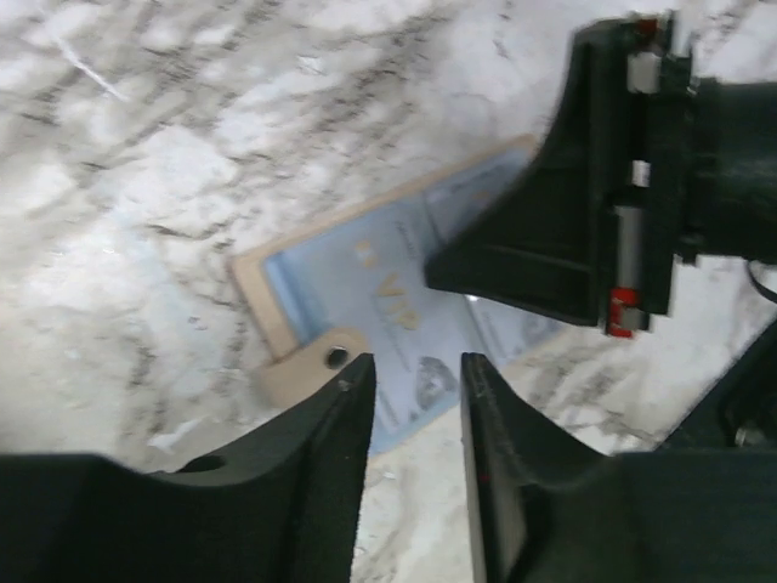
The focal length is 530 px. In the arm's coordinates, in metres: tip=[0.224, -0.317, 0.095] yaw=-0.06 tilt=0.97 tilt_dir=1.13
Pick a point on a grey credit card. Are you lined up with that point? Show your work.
Grey credit card: pixel (346, 276)
Spot straight below the gripper: (328, 341)
Offset right in the image: about 0.007 m
Offset up in the image: about 0.027 m
Image right, in the arm's axes = (cos(yaw), sin(yaw)) = (cos(-0.06), sin(-0.06)) = (0.998, -0.060)
Image up, in the arm's axes = (-sin(yaw), cos(yaw)) = (0.060, 0.998)
Move = offset right * image right + offset up * image up = 0.007 * (0.998, -0.060) + 0.027 * (0.060, 0.998) = (0.009, 0.027) m
New position = tip + move = (0.224, -0.317) + (0.009, 0.027) = (0.233, -0.290) m
Length of the move = sqrt(0.009^2 + 0.027^2) = 0.028 m
Lined up (within 0.02 m)? 0.028 >= 0.02, so no
